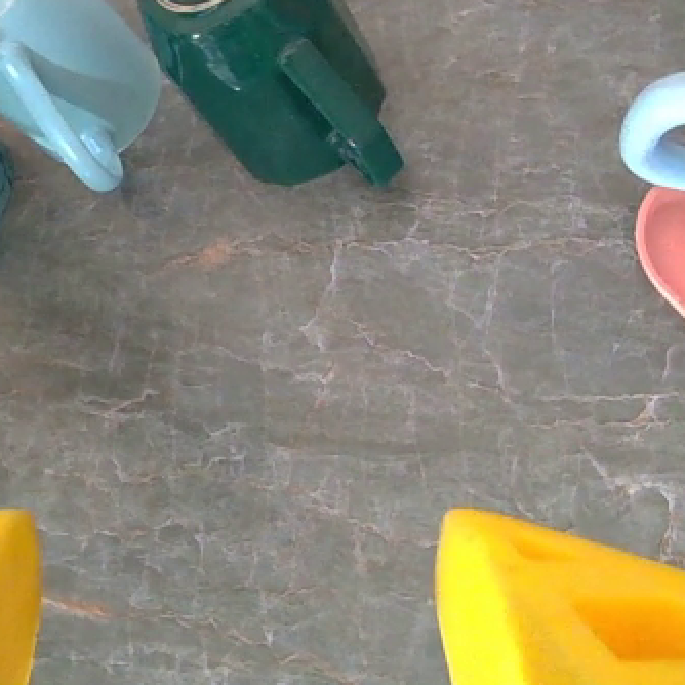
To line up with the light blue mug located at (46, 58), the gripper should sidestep left.
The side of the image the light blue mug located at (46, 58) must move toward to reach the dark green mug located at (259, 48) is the right.
